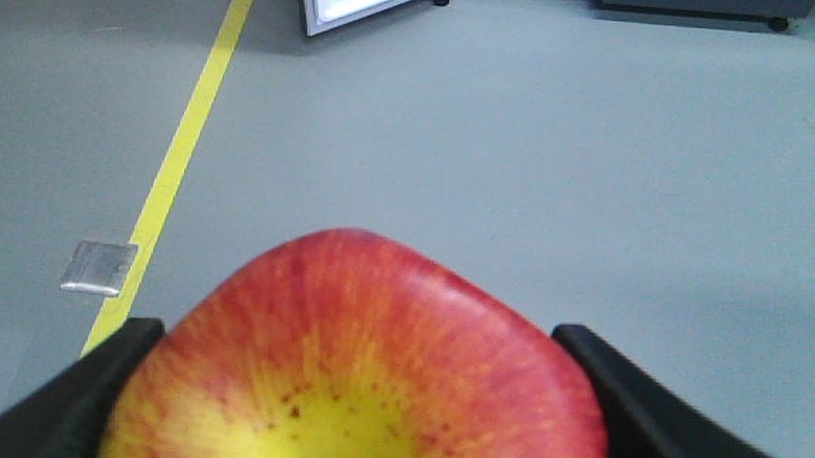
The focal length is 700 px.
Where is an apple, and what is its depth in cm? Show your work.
Location: (350, 404)
Edges: (121, 394), (593, 394)
Apparent size = 593 - 121 = 472 px
True size: about 6.5 cm
Depth = focal length * true size / apparent size = 700 * 6.5 / 472 = 9.6 cm
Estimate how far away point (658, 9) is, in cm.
177.9
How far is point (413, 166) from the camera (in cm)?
149.6
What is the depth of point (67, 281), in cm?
135.7
